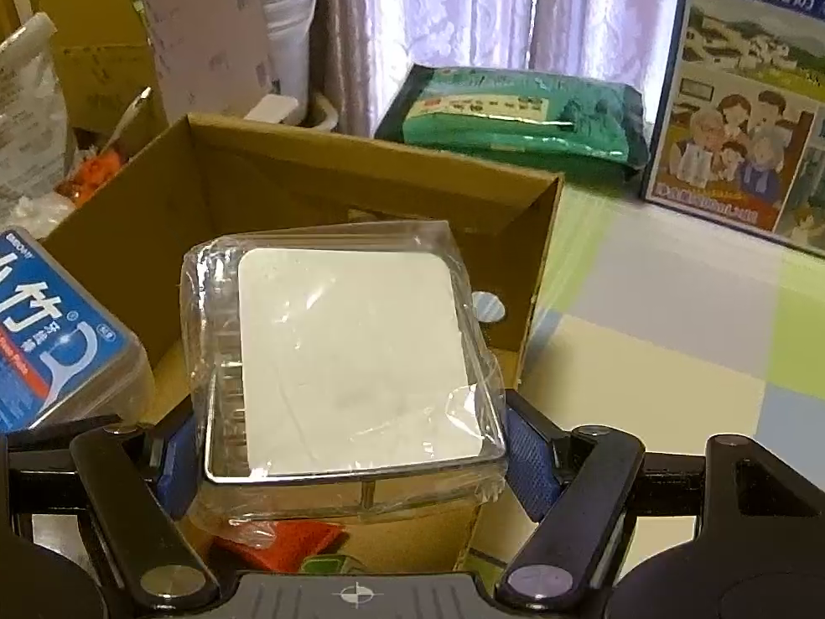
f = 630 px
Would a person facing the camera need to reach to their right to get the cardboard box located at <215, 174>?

yes

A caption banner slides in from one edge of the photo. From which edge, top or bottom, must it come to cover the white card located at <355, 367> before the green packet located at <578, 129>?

bottom

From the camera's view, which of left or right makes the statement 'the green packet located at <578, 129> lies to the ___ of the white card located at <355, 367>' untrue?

left

